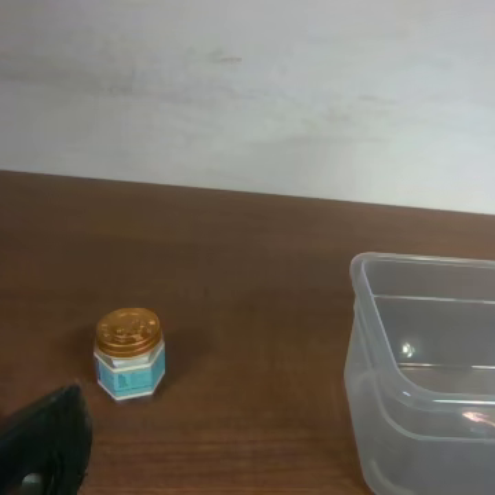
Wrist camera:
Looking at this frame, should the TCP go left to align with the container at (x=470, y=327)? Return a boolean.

False

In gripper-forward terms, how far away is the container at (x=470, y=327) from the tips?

Approx. 0.217 m

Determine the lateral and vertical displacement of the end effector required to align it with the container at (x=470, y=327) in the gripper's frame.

0.127 m right, 0.138 m down

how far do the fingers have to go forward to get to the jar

Approx. 0.151 m

